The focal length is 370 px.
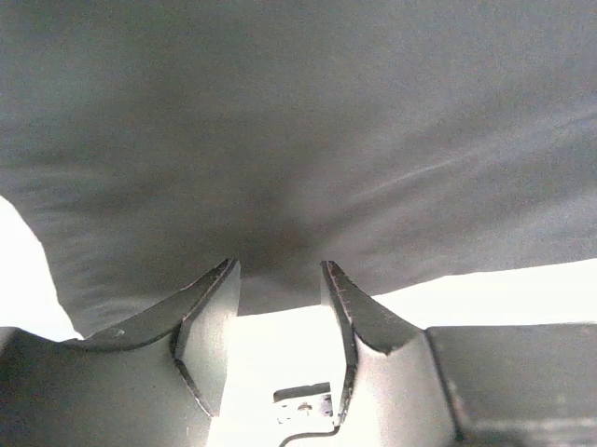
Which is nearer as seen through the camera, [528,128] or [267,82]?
[267,82]

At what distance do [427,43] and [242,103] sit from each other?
2.47 inches

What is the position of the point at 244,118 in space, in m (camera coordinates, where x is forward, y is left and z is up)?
(0.127, 0.016, 0.038)

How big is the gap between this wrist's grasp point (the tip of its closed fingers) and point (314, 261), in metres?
0.04

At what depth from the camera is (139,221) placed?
15.5 cm

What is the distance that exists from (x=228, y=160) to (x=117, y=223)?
0.191 feet

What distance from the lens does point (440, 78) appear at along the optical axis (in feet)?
0.41

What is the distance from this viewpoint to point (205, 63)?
0.11 m

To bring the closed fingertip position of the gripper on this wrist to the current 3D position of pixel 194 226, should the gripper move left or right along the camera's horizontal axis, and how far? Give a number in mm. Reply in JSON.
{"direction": "left", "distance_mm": 37}

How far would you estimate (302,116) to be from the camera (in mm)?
129

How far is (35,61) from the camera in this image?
107 millimetres

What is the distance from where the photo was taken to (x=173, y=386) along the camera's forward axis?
0.233 ft

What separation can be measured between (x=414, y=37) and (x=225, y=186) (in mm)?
85

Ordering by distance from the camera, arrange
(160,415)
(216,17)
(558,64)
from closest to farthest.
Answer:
(160,415)
(216,17)
(558,64)

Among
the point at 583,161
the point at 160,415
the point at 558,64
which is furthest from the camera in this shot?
the point at 583,161

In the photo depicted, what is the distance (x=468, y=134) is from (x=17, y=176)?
172mm

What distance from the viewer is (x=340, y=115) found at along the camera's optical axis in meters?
0.13

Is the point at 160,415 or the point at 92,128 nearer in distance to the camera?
the point at 160,415

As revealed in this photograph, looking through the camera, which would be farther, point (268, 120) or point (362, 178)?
point (362, 178)

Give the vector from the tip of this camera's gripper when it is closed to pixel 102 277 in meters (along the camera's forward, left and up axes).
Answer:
(0.029, 0.088, -0.008)

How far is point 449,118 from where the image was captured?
136 mm

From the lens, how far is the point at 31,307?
19.3 cm

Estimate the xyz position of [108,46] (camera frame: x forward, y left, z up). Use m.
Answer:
(0.106, 0.053, 0.053)

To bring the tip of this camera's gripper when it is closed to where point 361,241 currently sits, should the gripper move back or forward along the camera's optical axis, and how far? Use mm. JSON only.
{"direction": "forward", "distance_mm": 29}

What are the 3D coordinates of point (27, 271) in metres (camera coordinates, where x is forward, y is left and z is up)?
(0.173, 0.126, -0.021)

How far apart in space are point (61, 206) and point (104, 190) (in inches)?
0.81

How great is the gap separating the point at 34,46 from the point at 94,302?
0.425 feet
